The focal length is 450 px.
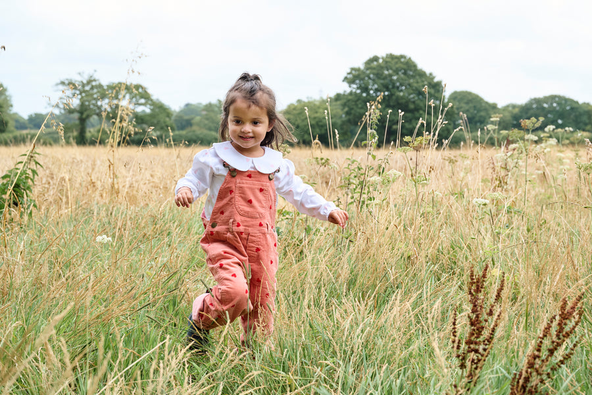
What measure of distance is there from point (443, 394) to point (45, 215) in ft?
12.7

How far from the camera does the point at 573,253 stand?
9.13 ft

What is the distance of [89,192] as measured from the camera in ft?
15.3

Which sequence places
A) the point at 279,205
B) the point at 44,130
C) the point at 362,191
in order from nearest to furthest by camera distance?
the point at 44,130
the point at 362,191
the point at 279,205

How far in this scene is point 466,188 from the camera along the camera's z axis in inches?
156

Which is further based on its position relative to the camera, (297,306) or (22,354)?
(297,306)

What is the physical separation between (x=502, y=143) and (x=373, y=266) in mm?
3108

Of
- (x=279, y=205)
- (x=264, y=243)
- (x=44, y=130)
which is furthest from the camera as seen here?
(x=279, y=205)

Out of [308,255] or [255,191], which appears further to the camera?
[308,255]

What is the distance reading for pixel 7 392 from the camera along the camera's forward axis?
1.31 meters

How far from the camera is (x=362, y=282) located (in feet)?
8.66

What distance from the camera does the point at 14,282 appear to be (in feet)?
7.33

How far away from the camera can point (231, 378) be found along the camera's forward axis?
5.79 ft

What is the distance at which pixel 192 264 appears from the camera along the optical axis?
2984mm

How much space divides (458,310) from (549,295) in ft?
1.41

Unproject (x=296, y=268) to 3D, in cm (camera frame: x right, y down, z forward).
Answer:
(0, 41, 259)

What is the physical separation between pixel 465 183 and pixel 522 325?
8.04 ft

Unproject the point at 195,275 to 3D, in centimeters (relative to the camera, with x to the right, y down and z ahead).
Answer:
(-61, 47, 271)

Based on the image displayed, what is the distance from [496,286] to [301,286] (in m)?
1.06

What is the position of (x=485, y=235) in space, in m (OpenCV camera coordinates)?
(1.28, 0.26, 3.03)

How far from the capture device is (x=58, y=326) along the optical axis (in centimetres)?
190

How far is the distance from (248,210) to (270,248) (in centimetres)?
21
